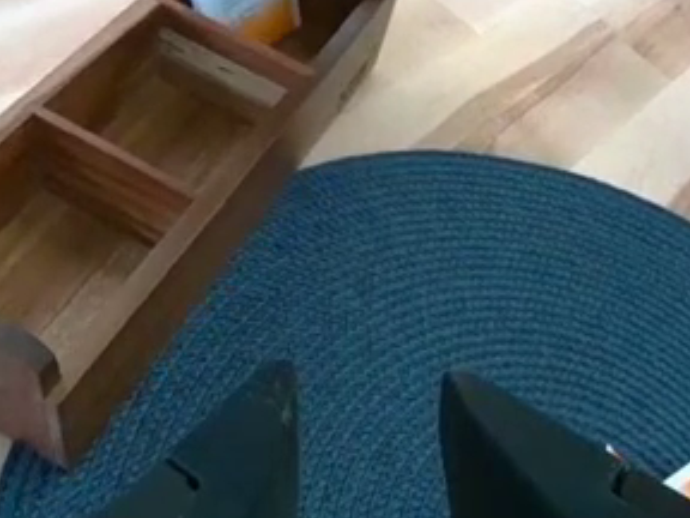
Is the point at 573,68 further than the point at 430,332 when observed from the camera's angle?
Yes

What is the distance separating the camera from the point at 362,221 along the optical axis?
326 mm

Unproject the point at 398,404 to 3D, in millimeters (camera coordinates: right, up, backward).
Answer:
(19, -53, -282)

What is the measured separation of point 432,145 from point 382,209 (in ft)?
0.17

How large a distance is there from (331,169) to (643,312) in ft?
0.48

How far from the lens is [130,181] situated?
26.3 centimetres

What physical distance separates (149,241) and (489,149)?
174 mm

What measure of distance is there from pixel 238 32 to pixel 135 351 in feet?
0.48

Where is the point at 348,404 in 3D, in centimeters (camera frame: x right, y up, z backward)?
(0.1, -5.2, -27.7)

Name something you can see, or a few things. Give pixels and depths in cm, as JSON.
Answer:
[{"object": "wooden tray", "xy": [111, 185], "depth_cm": 26.8}]

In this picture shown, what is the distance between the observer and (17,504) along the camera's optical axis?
229 millimetres

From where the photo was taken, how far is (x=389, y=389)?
285mm

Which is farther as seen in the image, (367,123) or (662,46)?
(662,46)

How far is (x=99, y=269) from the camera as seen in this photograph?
27.6 centimetres

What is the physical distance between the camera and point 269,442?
0.08m

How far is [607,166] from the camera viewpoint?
38.8 centimetres

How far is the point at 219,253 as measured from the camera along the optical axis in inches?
10.94

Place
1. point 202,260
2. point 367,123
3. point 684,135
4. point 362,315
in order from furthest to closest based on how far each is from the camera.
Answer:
point 684,135 → point 367,123 → point 362,315 → point 202,260
